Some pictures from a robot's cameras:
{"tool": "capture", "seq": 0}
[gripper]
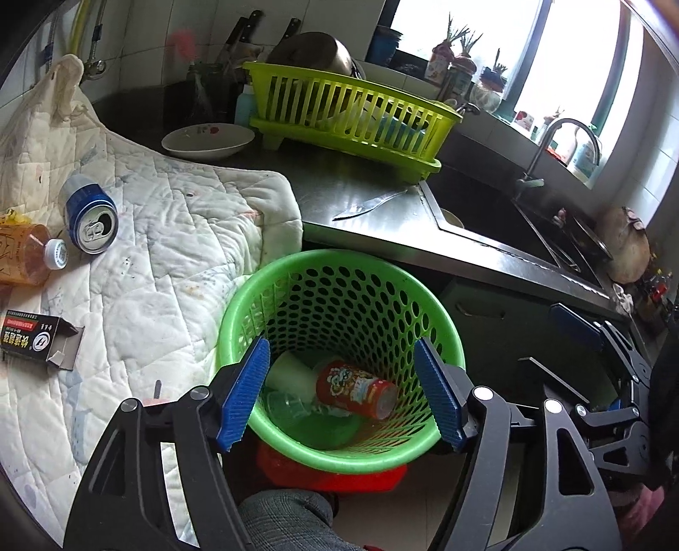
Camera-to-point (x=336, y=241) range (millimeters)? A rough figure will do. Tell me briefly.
Point (x=336, y=241) sits about 347 millimeters away.
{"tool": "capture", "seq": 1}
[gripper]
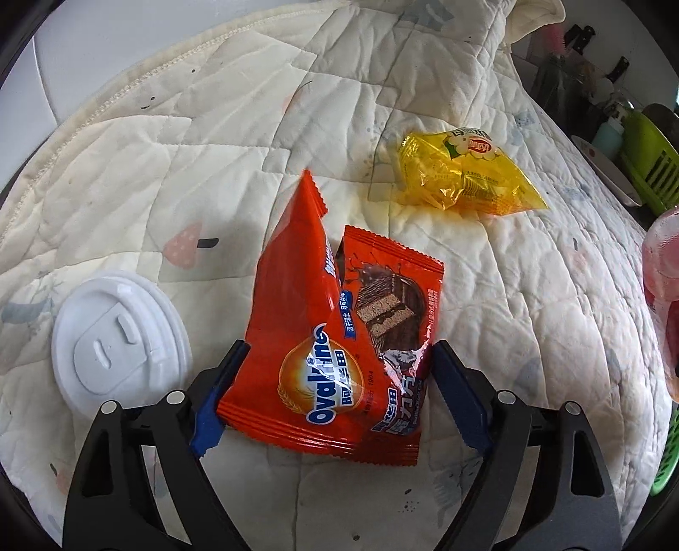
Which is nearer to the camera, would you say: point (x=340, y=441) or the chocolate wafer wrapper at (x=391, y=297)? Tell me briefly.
Point (x=340, y=441) is closer to the camera.
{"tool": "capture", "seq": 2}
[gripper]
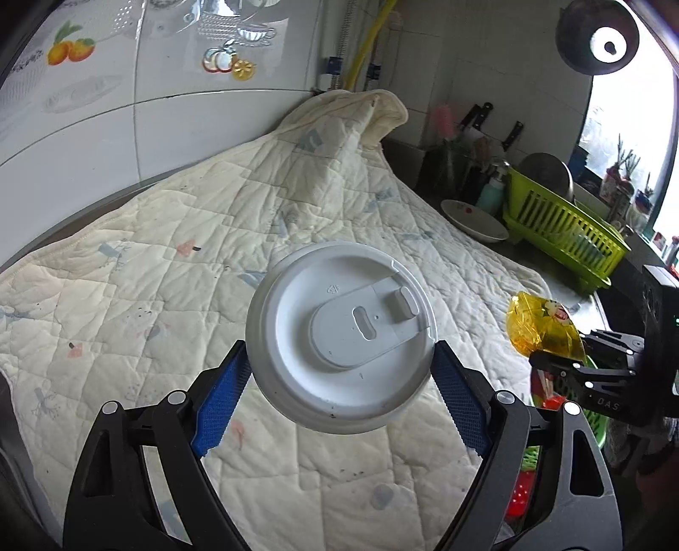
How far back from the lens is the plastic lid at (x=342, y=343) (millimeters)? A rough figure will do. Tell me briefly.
It's roughly 101 millimeters from the lens.
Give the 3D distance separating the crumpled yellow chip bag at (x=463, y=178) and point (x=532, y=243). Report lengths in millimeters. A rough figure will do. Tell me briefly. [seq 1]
About 76 millimeters, straight-line.
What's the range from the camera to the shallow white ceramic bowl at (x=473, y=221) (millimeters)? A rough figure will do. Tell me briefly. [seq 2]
Maybe 607 millimeters.
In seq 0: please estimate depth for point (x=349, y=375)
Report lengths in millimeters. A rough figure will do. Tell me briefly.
About 363 millimeters from the camera.
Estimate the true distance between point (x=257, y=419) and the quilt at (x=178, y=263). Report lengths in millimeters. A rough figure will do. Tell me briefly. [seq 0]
Close to 161 millimeters.
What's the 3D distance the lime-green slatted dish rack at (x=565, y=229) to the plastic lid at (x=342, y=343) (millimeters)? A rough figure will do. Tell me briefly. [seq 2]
My estimate is 672 millimeters.
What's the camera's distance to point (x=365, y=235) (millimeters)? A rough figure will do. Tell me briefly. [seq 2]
I'd estimate 438 millimeters.
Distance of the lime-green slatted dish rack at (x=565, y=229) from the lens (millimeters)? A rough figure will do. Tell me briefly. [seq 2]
The depth is 463 millimeters.
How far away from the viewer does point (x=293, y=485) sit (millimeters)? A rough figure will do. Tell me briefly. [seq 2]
I'd say 149 millimeters.
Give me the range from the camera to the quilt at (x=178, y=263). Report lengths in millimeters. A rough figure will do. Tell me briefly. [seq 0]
218 millimeters or so.
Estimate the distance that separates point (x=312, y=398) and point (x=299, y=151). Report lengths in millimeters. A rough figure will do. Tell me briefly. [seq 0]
464 millimeters
